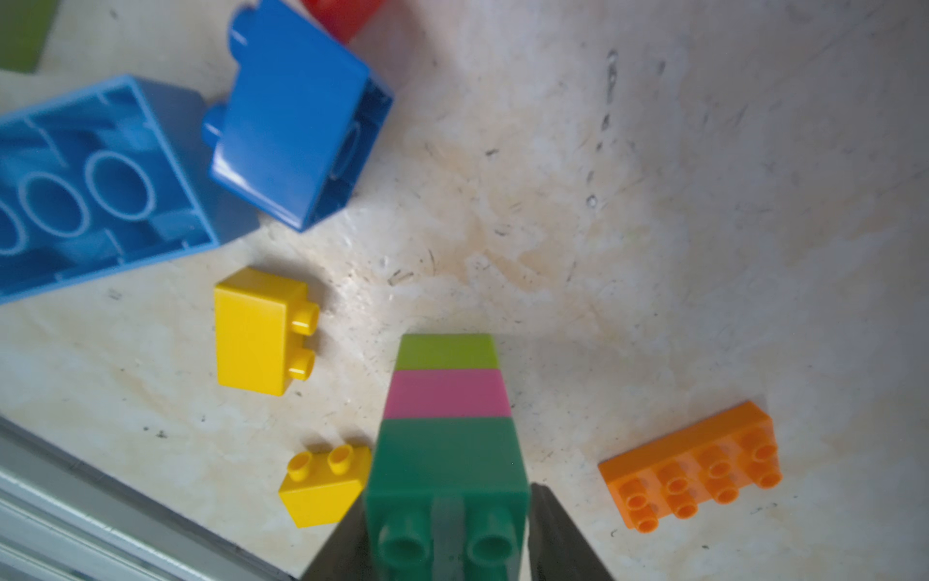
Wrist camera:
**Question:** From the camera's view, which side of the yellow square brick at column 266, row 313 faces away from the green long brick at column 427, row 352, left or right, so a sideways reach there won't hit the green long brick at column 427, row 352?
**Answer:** left

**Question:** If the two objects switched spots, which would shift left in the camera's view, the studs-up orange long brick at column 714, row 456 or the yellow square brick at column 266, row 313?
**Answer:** the studs-up orange long brick

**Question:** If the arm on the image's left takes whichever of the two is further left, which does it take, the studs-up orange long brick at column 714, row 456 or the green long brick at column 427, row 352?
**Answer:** the green long brick

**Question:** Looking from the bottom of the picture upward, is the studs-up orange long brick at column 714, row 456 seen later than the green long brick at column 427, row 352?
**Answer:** no

